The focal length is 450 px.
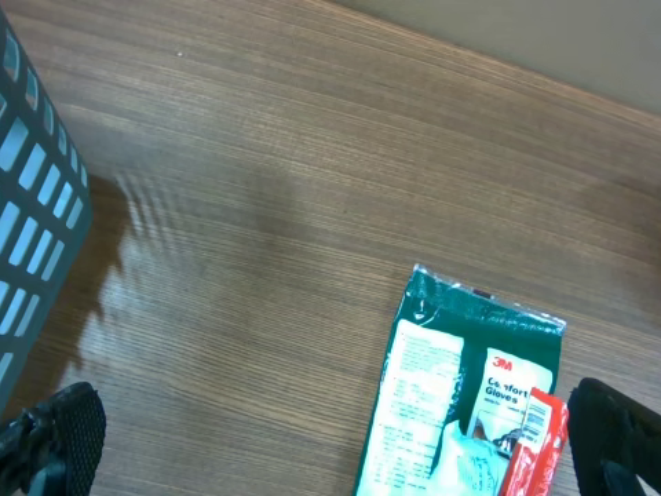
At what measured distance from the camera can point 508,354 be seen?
344mm

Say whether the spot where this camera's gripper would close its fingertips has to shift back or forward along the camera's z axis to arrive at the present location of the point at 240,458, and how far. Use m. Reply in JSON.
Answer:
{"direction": "forward", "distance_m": 0.217}

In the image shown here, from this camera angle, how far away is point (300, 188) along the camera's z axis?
0.377m

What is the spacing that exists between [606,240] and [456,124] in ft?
0.565

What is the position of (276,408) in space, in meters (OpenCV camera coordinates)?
(-0.039, 0.116, 0.324)

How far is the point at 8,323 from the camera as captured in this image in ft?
0.834

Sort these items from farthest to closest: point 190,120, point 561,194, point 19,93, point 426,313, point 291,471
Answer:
point 561,194 > point 190,120 > point 426,313 > point 291,471 > point 19,93

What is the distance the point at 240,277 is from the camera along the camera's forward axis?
349 millimetres

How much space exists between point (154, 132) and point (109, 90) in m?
0.057

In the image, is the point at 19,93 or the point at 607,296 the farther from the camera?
the point at 607,296

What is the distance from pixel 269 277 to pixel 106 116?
19.4 cm

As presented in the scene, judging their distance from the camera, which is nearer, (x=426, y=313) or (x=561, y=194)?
(x=426, y=313)

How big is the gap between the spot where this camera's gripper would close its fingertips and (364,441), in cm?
25.3

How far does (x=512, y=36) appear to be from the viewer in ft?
1.368

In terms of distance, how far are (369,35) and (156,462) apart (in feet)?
1.334

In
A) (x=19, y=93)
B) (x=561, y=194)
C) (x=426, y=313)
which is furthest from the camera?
(x=561, y=194)

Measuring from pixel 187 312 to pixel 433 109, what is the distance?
0.281 metres

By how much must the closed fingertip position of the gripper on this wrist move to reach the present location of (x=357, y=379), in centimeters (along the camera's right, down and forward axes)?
(2.0, 6.5, 24.2)

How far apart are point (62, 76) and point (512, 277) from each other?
42.0 cm

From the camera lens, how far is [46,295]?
29.7cm

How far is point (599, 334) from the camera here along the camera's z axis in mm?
372

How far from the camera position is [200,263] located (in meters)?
0.348

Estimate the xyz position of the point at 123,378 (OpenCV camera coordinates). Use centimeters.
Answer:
(-14.7, 9.3, 31.8)

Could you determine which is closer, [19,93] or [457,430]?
[19,93]

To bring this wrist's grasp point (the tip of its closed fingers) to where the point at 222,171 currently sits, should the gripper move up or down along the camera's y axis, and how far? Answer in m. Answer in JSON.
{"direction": "up", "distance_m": 0.097}

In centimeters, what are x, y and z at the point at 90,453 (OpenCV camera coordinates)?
(-4.6, 4.0, 8.6)

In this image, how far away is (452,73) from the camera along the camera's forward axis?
43.1 cm
